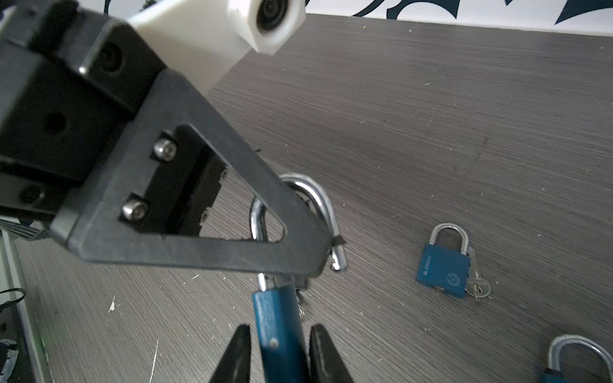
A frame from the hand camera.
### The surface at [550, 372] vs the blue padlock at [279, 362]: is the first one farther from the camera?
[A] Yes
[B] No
[A] Yes

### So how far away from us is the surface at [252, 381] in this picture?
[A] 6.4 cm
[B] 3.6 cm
[A] 6.4 cm

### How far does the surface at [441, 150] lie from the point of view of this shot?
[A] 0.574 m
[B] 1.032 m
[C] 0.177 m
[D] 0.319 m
[D] 0.319 m

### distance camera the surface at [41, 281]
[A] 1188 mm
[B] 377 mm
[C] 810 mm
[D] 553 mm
[B] 377 mm

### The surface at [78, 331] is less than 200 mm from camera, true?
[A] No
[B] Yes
[A] No

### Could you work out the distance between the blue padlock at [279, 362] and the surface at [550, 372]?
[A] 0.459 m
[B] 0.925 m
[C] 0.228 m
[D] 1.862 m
[C] 0.228 m

